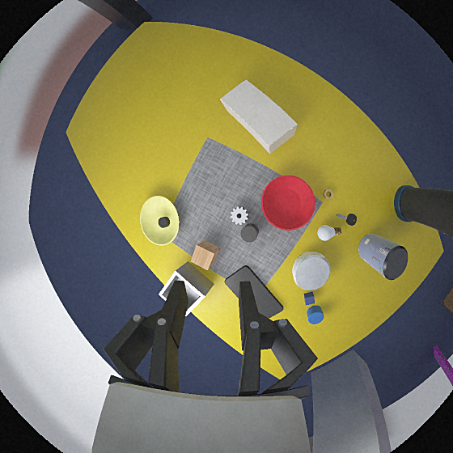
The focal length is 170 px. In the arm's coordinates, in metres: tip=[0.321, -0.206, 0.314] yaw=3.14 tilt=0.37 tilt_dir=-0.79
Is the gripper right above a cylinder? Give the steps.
Cylinder: at (249, 233)
Where the gripper would land: (253, 230)
Offset right in the image ≈ -0.008 m
Offset up in the image ≈ -0.006 m
Image right, in the arm's axes = (cos(yaw), sin(yaw)) = (cos(3.14), sin(3.14)) = (-1.000, 0.002)
Image up, in the arm's axes = (-sin(yaw), cos(yaw)) = (-0.002, -1.000)
Move = offset right × image right + offset up × image up = -0.008 × (-1.000, 0.002) + (-0.006) × (-0.002, -1.000) = (0.008, 0.006) m
New position = tip + move = (0.321, -0.206) + (0.008, 0.006) = (0.329, -0.200) m
Length of the move = √(0.008² + 0.006²) = 0.010 m
Lined up (within 0.02 m)? 0.010 < 0.02, so yes
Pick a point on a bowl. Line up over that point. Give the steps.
Bowl: at (288, 202)
Where the gripper would land: (253, 230)
Offset right in the image ≈ 0.071 m
Offset up in the image ≈ 0.057 m
Image right, in the arm's axes = (cos(yaw), sin(yaw)) = (cos(3.14), sin(3.14)) = (-1.000, 0.002)
Image up, in the arm's axes = (-sin(yaw), cos(yaw)) = (-0.002, -1.000)
Move = offset right × image right + offset up × image up = 0.071 × (-1.000, 0.002) + 0.057 × (-0.002, -1.000) = (-0.071, -0.057) m
New position = tip + move = (0.321, -0.206) + (-0.071, -0.057) = (0.250, -0.263) m
Length of the move = √((-0.071)² + (-0.057)²) = 0.091 m
Lined up before the move (within 0.02 m)? 0.091 ≥ 0.02, so no
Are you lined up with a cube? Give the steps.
Cube: at (205, 254)
Where the gripper would land: (253, 230)
Offset right in the image ≈ -0.102 m
Offset up in the image ≈ -0.056 m
Image right, in the arm's axes = (cos(yaw), sin(yaw)) = (cos(3.14), sin(3.14)) = (-1.000, 0.002)
Image up, in the arm's axes = (-sin(yaw), cos(yaw)) = (-0.002, -1.000)
Move = offset right × image right + offset up × image up = -0.102 × (-1.000, 0.002) + (-0.056) × (-0.002, -1.000) = (0.102, 0.056) m
New position = tip + move = (0.321, -0.206) + (0.102, 0.056) = (0.423, -0.150) m
Length of the move = √(0.102² + 0.056²) = 0.116 m
Lined up (within 0.02 m)? 0.116 ≥ 0.02, so no
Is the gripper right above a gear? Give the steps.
Gear: at (236, 215)
Where the gripper would land: (253, 230)
Offset right in the image ≈ -0.038 m
Offset up in the image ≈ 0.028 m
Image right, in the arm's axes = (cos(yaw), sin(yaw)) = (cos(3.14), sin(3.14)) = (-1.000, 0.002)
Image up, in the arm's axes = (-sin(yaw), cos(yaw)) = (-0.002, -1.000)
Move = offset right × image right + offset up × image up = -0.038 × (-1.000, 0.002) + 0.028 × (-0.002, -1.000) = (0.038, -0.028) m
New position = tip + move = (0.321, -0.206) + (0.038, -0.028) = (0.359, -0.234) m
Length of the move = √(0.038² + (-0.028)²) = 0.047 m
Lined up (within 0.02 m)? 0.047 ≥ 0.02, so no
